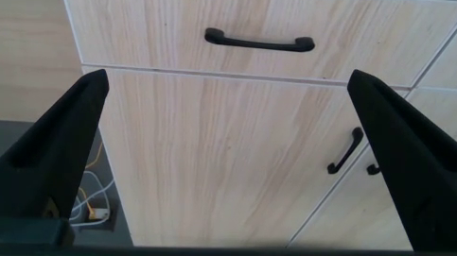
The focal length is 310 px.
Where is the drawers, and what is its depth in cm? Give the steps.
Location: (188, 20)
Edge pixels: (72, 17), (440, 44)
Apparent size = sqrt((440 - 72)**2 + (44 - 17)**2) = 369 px
Actual size ~ 44.8 cm
Distance = focal length * actual size / apparent size = 310 * 44.8 / 369 = 37.6 cm
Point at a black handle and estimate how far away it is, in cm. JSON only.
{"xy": [259, 44], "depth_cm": 37.2}
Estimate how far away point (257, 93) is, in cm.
46.4
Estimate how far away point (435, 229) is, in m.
0.080
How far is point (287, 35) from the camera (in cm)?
37.6
